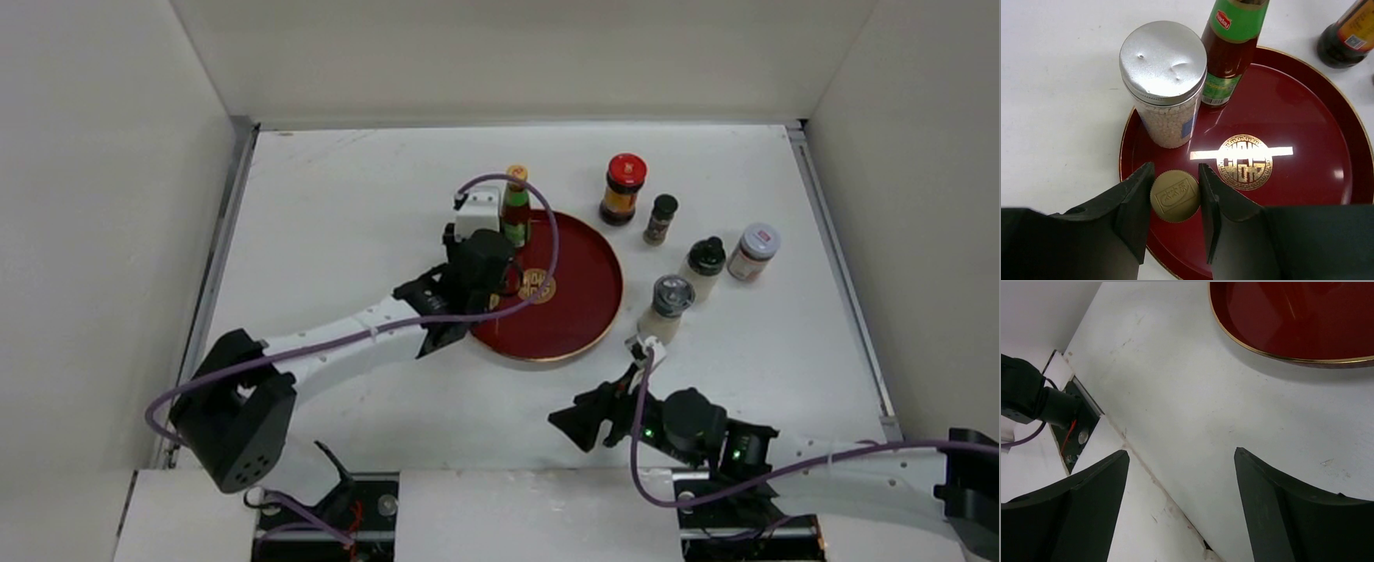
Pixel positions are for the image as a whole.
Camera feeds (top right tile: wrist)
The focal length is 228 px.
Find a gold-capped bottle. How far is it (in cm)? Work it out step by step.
Position in the image: (1175, 196)
Edges: (1175, 170), (1175, 222)
Size in pixels = 222 − 170 = 52 px
True size ≈ 2.8 cm
Depth = focal length × true size / size in pixels = 228 × 2.8 / 52 = 12.3 cm
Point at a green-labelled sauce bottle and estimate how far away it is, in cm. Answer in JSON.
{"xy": [1231, 50], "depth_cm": 18.4}
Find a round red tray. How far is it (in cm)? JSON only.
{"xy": [1303, 116], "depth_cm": 30.3}
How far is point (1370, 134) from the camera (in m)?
0.305
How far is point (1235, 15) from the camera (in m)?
0.156
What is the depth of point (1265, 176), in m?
0.284
